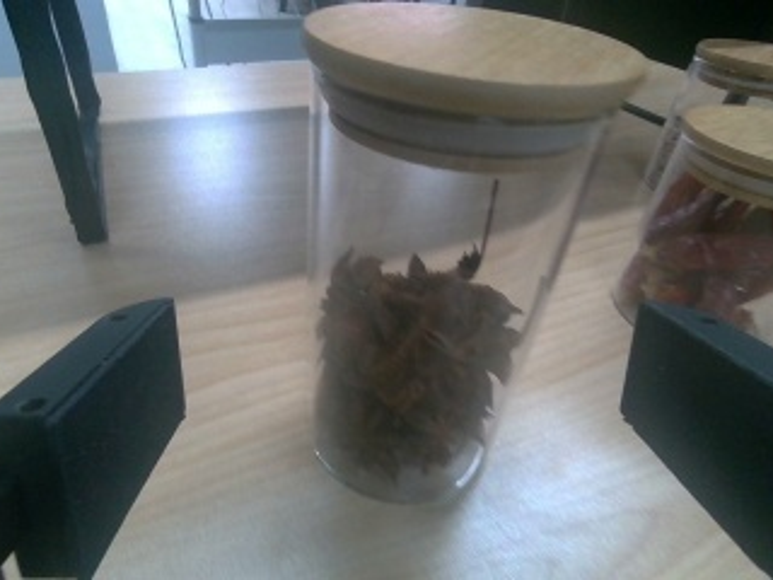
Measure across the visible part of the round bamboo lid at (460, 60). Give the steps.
Physical size ≈ 5.8 cm
Edges: (305, 44), (641, 79)
Size in pixels = √((641 - 305)² + (79 - 44)²) = 338 px
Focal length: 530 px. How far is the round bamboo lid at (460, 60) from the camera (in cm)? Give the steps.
Distance = focal length · physical size / size in pixels = 530 · 5.8 / 338 = 9.1 cm
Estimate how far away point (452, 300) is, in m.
0.112
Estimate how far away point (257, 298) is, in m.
0.218
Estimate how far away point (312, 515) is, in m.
0.141
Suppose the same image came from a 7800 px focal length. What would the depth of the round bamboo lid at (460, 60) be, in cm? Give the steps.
Distance = focal length · physical size / size in pixels = 7800 · 5.8 / 338 = 133.8 cm
